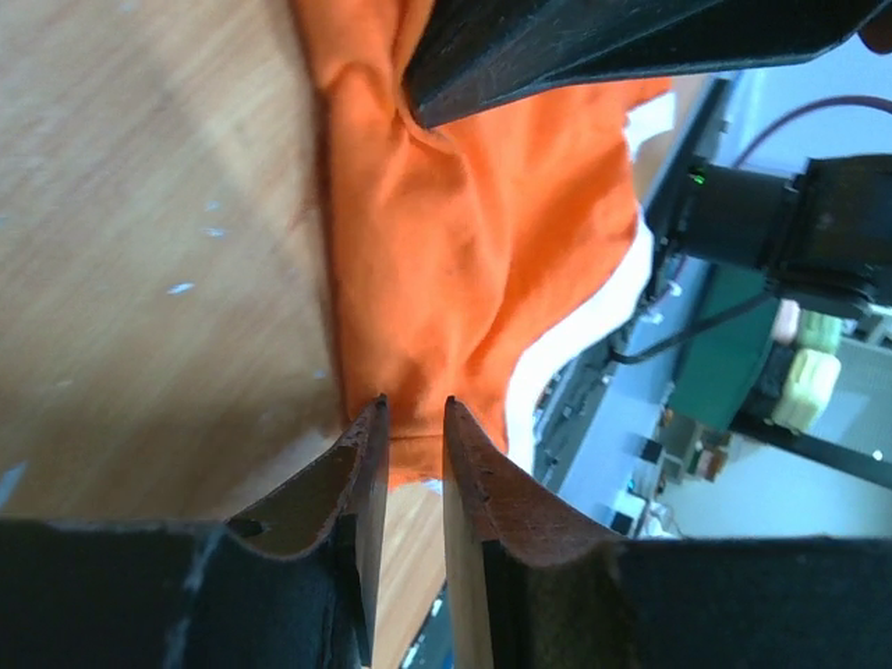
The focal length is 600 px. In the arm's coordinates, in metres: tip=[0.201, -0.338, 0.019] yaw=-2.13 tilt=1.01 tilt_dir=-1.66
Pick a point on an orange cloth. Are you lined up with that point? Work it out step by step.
Orange cloth: at (481, 212)
Where the gripper would land if lowered vertically: (414, 410)
Offset right in the picture ≈ 0.022 m
Offset up in the picture ≈ 0.046 m
Picture right, in the arm's axes = (cos(yaw), sin(yaw)) = (cos(-2.13), sin(-2.13)) = (-0.531, -0.848)
Picture up, in the arm's axes = (-sin(yaw), cos(yaw)) = (0.848, -0.531)
Move = offset right × picture right + offset up × picture up = 0.022 × (-0.531, -0.848) + 0.046 × (0.848, -0.531) = (0.027, -0.043) m
Target = tip + move = (0.201, -0.338) + (0.027, -0.043) = (0.228, -0.381) m
Length of the move = √(0.027² + (-0.043)²) = 0.051 m
Lined up (within 0.02 m)? 0.051 ≥ 0.02, so no
